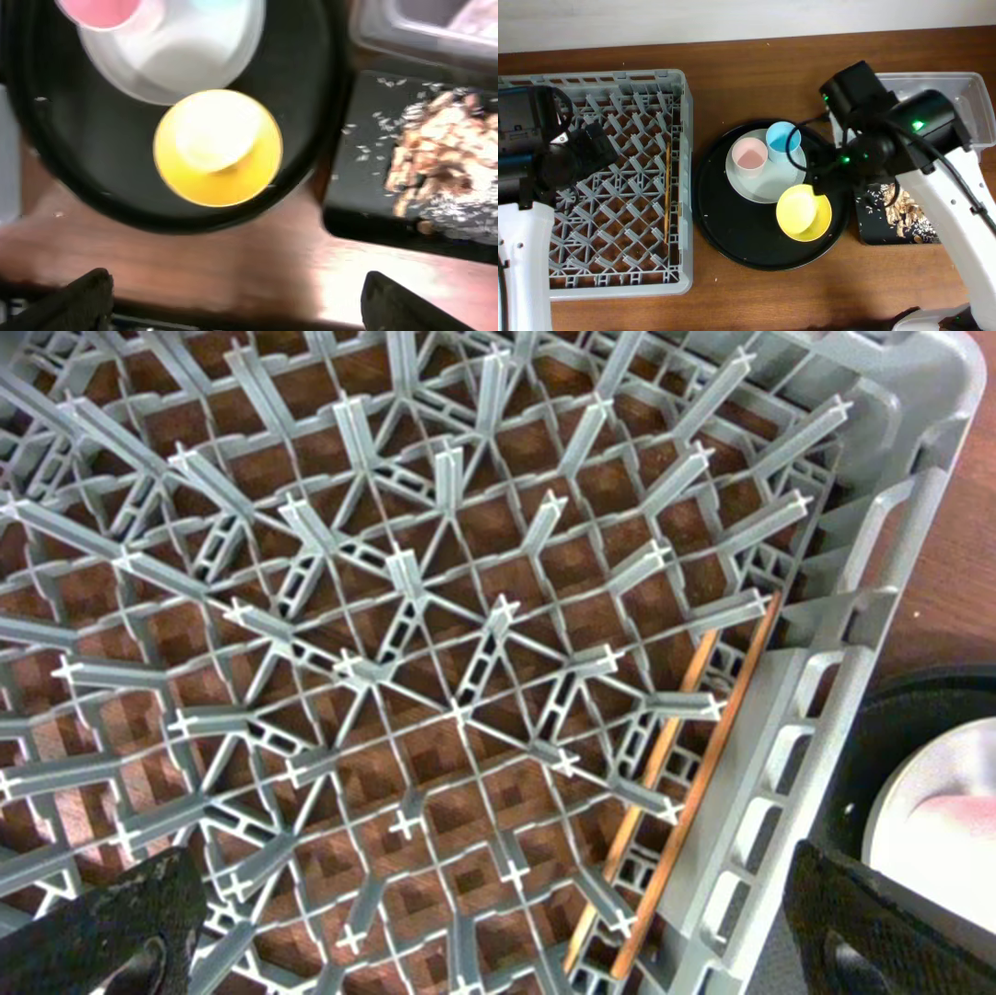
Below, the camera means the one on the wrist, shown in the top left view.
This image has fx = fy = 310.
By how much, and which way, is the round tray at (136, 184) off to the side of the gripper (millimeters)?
118mm left

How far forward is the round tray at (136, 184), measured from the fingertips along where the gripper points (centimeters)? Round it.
approx. 26cm

